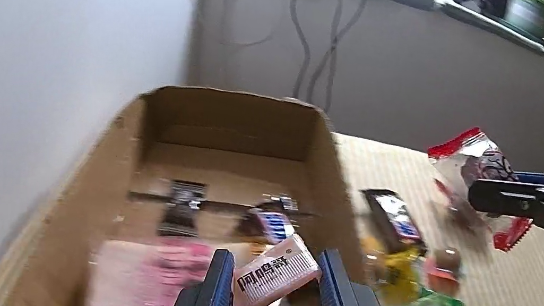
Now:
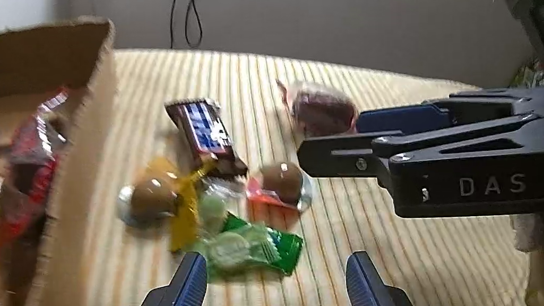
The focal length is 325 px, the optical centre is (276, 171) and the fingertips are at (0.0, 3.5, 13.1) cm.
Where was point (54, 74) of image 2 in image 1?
[251, 138]
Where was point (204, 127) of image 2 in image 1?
[395, 214]
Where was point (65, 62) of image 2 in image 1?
[266, 131]
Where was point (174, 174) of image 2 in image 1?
[381, 251]
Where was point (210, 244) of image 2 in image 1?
out of view
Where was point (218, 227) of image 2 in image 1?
[417, 294]
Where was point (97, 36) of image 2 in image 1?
[308, 118]
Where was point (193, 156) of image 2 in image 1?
[394, 239]
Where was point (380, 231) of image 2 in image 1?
[503, 301]
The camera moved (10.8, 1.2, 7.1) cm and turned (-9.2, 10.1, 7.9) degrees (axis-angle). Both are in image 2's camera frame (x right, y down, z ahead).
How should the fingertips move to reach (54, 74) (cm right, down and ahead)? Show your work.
Match in image 1: (251, 138)
Lens distortion: too large to triangulate
Estimated depth ≈ 22.9 cm
Right of the camera ≈ -19.5 cm
Down from the camera ≈ -8.6 cm
Offset = (right, down, depth) − fingertips = (-19.5, -8.6, 22.9) − (0.0, 3.5, 13.1) = (-19.5, -12.1, 9.8) cm
Is that point where the fingertips would close? no
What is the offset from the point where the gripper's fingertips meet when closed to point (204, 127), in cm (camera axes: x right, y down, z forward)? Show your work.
Match in image 1: (395, 214)
Lens distortion: too large to triangulate
Estimated depth ≈ 21.1 cm
Right of the camera = (x − centre x) × depth / focal length = (204 − 276) × 21.1 / 325 = -4.7 cm
Down from the camera = (y − centre y) × depth / focal length = (127 − 171) × 21.1 / 325 = -2.9 cm
Offset = (right, down, depth) − fingertips = (-4.7, -2.9, 21.1) − (0.0, 3.5, 13.1) = (-4.7, -6.4, 8.0) cm
Is that point where the fingertips would close? no
